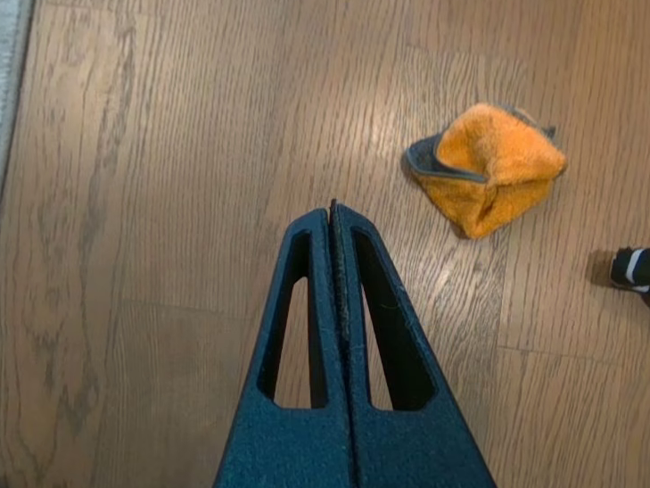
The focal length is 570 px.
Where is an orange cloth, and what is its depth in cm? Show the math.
Position in the image: (505, 163)
Endpoints: (433, 202), (541, 130)
Size in the image = sqrt((541 - 433)^2 + (202 - 130)^2) = 130 px
Physical size: about 11.6 cm
Depth = focal length * physical size / size in the image = 570 * 11.6 / 130 = 50.9 cm
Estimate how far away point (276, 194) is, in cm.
58.5
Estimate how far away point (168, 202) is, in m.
0.589
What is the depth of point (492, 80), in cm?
58.8
